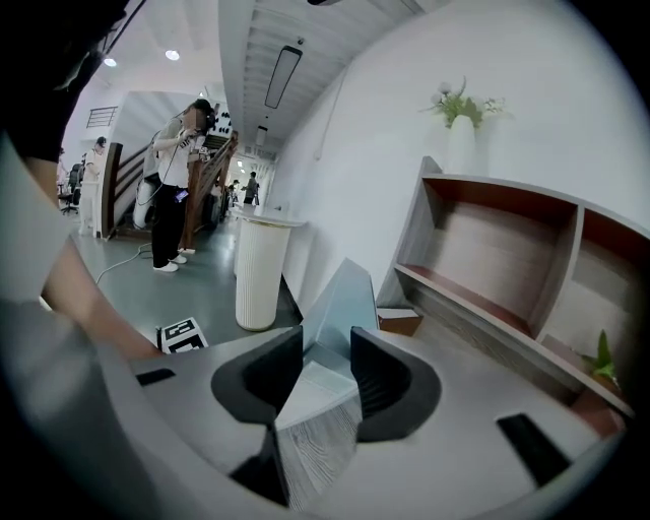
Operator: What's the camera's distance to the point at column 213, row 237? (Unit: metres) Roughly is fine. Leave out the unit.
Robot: 2.5
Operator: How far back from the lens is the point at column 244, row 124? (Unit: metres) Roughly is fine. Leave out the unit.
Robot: 2.7
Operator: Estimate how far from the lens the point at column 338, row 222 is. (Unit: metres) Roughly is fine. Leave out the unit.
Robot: 0.8
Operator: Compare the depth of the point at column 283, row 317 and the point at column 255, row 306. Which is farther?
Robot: point at column 283, row 317
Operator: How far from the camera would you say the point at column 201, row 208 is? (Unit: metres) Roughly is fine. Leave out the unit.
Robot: 2.4
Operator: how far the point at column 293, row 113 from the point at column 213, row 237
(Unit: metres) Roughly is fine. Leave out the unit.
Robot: 2.8
